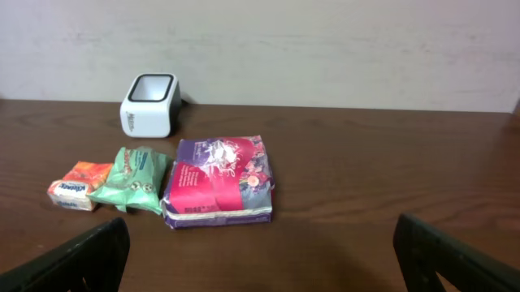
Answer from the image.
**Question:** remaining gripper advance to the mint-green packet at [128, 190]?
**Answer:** 18.9 cm

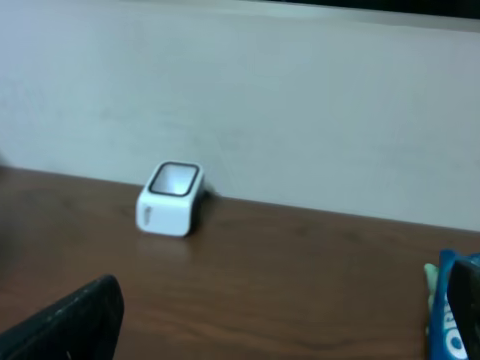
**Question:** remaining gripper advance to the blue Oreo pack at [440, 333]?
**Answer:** 18.2 cm

